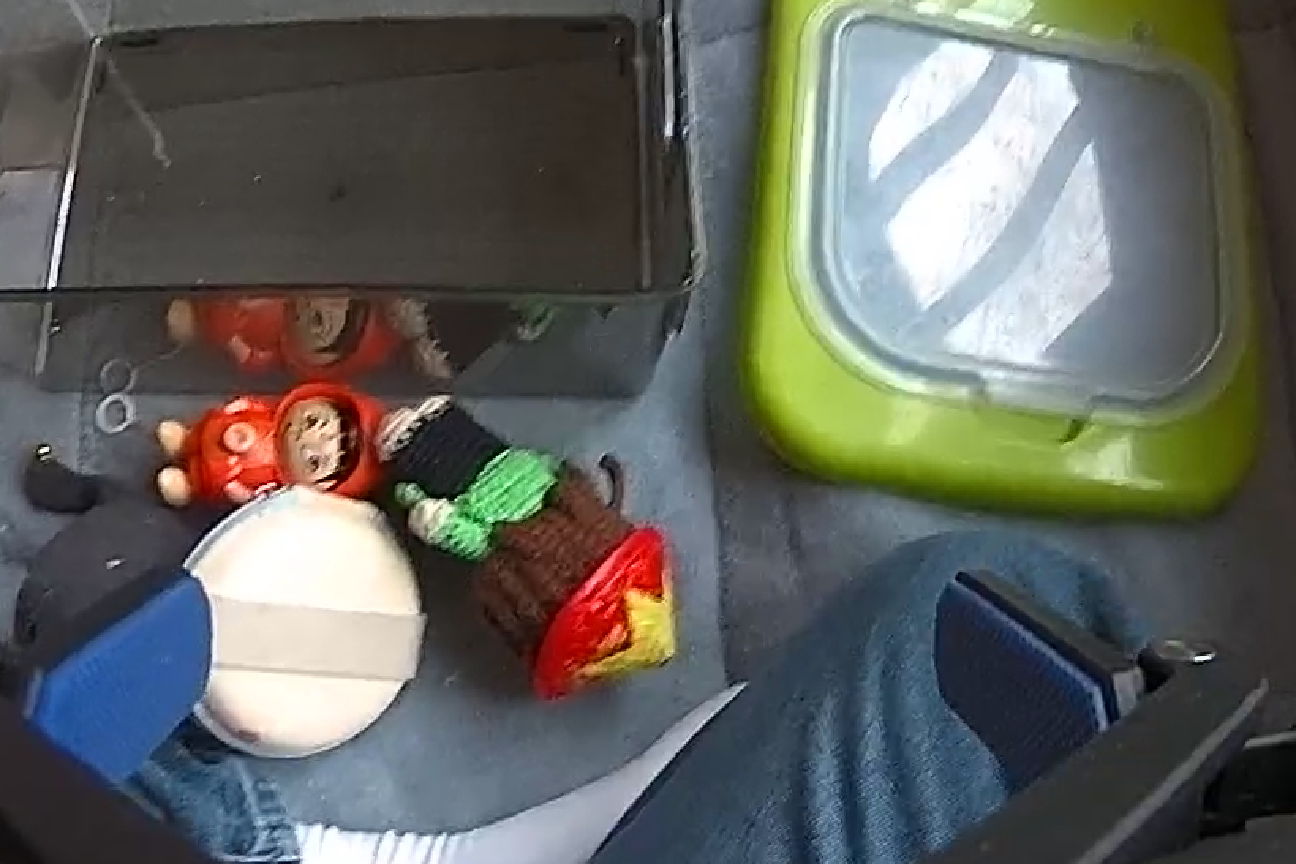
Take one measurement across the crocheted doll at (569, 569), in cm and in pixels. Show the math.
Actual size ≈ 13.6 cm
Edge pixels: (435, 399), (646, 667)
Size in the image = √((646 − 435)² + (667 − 399)²) = 341 px
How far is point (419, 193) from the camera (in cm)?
51.2
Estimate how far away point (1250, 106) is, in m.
0.475
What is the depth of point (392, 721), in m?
0.430
